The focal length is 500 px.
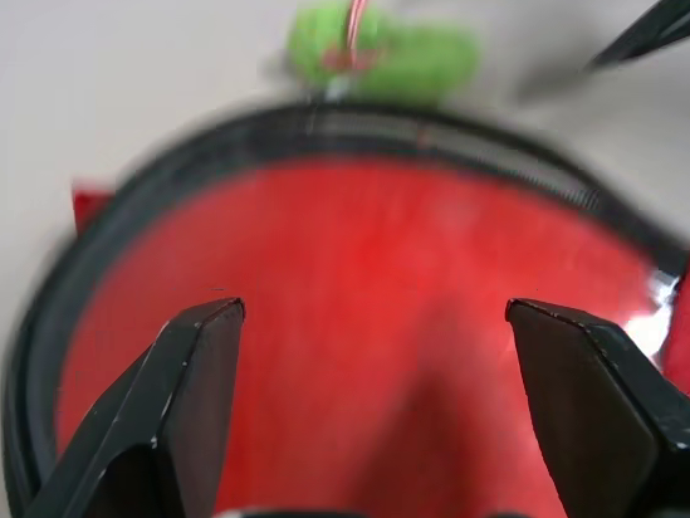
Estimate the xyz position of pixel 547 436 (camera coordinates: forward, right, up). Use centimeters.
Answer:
(8.2, 3.4, -3.0)

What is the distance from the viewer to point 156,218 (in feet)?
0.453

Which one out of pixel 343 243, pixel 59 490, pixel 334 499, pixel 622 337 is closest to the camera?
pixel 59 490

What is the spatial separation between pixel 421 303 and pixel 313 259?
31mm

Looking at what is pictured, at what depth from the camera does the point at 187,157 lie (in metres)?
0.145

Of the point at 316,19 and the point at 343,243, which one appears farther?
the point at 316,19

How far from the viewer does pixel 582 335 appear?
75 mm

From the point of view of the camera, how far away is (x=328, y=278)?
0.134m

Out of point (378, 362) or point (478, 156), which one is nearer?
point (378, 362)

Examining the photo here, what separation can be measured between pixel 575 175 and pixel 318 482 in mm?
124

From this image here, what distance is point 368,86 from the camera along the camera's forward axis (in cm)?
20.3

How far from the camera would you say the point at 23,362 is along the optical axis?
4.54 inches

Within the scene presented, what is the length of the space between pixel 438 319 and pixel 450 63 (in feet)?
0.411

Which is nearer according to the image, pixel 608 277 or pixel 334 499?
pixel 334 499

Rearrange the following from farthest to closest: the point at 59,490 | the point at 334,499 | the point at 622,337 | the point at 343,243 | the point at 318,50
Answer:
the point at 318,50, the point at 343,243, the point at 334,499, the point at 622,337, the point at 59,490

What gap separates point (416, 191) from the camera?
0.158 meters

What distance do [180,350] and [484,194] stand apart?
117 millimetres

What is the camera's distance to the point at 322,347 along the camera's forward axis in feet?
0.407

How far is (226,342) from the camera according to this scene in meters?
0.087

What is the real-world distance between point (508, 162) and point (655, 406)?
115 mm

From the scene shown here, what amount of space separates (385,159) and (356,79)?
5.5 cm

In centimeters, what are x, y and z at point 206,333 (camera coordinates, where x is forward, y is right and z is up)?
(7.5, -2.1, -1.1)

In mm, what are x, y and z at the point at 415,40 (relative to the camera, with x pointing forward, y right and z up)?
(211, 29, 92)
